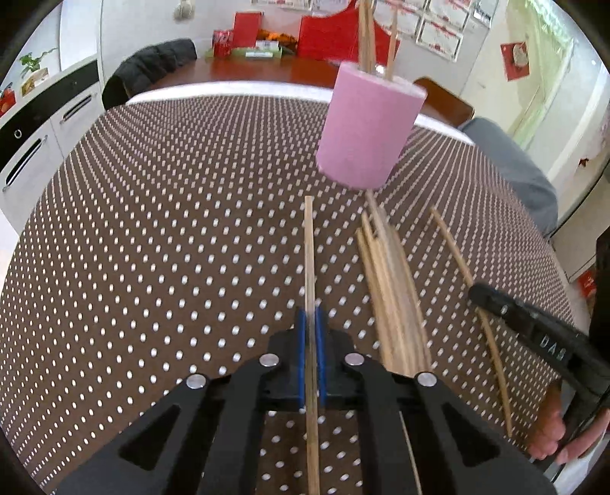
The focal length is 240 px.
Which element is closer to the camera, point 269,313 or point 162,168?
point 269,313

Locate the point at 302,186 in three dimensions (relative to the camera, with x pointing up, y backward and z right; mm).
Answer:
(63, -210, -4)

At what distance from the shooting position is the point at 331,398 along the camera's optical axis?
0.062 m

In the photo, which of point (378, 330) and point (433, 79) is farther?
point (433, 79)

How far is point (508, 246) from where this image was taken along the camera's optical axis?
0.787 feet

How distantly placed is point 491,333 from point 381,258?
127 mm

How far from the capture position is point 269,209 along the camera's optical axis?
187mm

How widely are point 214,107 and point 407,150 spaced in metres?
0.298

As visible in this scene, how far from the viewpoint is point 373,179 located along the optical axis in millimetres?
214

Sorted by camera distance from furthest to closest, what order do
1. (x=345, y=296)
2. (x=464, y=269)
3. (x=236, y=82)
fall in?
(x=236, y=82)
(x=464, y=269)
(x=345, y=296)

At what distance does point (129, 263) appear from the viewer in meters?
0.136

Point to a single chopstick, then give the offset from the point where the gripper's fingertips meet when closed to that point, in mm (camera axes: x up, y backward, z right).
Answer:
[310,259], offset (32, -26, 2)

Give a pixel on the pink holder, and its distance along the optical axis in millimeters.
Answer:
(368,129), 169 millimeters

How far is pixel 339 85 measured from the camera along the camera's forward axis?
161 mm

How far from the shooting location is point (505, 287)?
196 millimetres

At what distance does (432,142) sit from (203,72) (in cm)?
55.5

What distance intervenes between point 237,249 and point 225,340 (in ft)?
0.212

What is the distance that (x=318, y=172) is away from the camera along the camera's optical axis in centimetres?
22.7

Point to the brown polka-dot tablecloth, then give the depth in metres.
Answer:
(152, 228), 0.156 metres

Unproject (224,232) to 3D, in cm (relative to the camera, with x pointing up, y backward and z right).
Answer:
(1.7, -16.7, -6.2)
